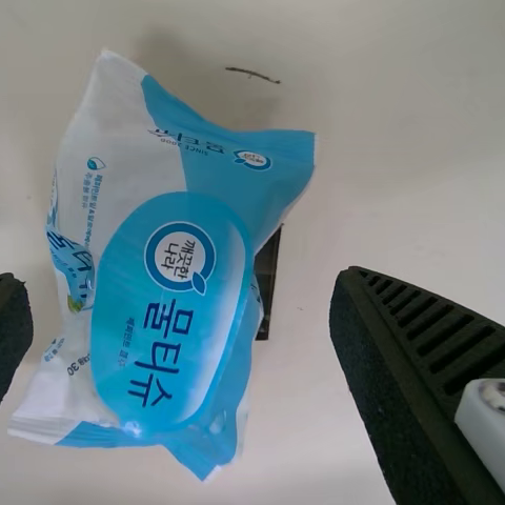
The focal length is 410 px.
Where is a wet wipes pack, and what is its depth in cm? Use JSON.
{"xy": [168, 199], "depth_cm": 11.2}
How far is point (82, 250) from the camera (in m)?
0.118
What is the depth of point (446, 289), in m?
0.196
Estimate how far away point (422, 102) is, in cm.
17.4
